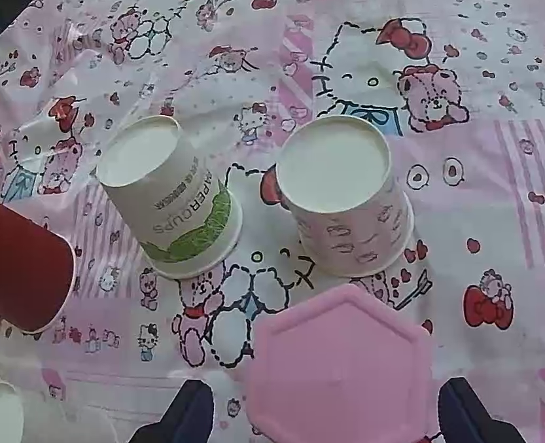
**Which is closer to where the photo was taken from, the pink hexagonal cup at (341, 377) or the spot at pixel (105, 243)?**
The pink hexagonal cup at (341, 377).

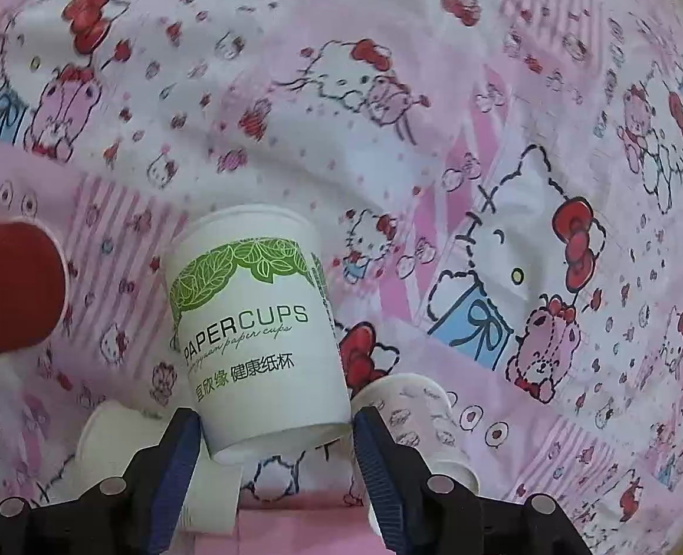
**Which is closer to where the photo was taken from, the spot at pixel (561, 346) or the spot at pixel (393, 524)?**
The spot at pixel (393, 524).

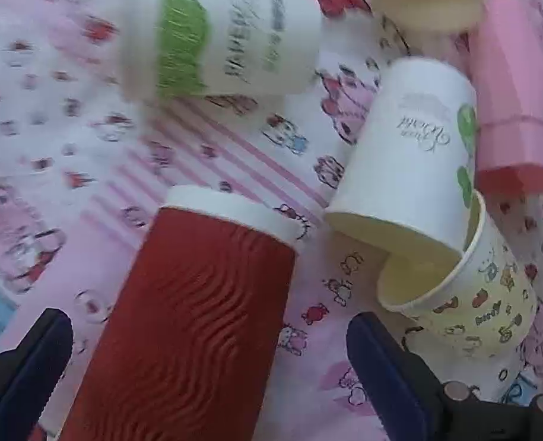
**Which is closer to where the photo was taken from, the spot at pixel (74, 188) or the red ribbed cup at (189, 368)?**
The red ribbed cup at (189, 368).

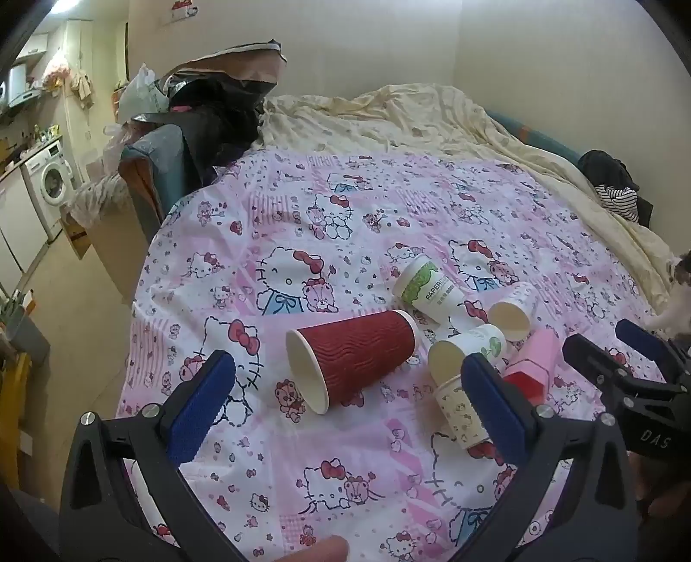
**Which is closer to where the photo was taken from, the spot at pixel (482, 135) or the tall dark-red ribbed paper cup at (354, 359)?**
The tall dark-red ribbed paper cup at (354, 359).

